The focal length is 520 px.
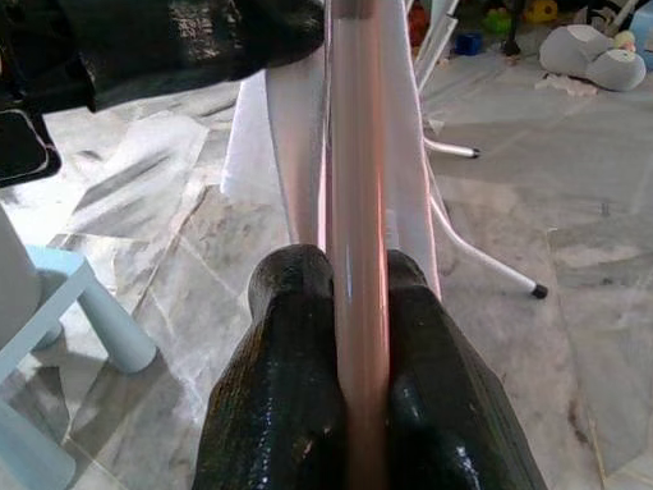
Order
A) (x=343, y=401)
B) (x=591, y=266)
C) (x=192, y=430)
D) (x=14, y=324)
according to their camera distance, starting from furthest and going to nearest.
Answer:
1. (x=591, y=266)
2. (x=192, y=430)
3. (x=14, y=324)
4. (x=343, y=401)

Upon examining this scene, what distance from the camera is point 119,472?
0.921 m

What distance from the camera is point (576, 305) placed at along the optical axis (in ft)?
3.554

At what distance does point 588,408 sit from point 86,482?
35.23 inches

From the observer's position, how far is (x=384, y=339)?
0.063 m

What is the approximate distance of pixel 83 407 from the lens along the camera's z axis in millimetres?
1028

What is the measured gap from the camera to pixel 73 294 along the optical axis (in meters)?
0.900

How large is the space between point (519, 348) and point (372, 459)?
1042mm

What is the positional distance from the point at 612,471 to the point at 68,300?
0.942 m

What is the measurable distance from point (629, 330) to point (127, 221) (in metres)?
1.260

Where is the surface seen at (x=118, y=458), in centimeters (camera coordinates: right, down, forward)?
(-37.7, 38.6, 94.0)

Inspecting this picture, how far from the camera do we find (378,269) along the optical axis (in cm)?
6.3

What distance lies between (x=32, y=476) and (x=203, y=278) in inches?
21.07

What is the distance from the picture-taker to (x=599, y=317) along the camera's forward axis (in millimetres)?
1051

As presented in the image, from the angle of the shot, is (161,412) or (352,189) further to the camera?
(161,412)

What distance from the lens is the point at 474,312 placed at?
43.21 inches

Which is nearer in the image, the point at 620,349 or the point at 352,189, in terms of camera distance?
the point at 352,189

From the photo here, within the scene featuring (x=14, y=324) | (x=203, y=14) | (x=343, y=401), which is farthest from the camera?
(x=14, y=324)

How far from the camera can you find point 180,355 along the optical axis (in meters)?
1.096

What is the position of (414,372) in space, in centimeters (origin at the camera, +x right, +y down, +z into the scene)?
(1.0, 1.5, 6.0)

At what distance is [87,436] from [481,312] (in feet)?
2.670

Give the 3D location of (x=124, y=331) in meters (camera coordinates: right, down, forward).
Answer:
(-0.394, 0.170, 1.020)

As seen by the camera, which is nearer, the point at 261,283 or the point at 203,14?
the point at 261,283
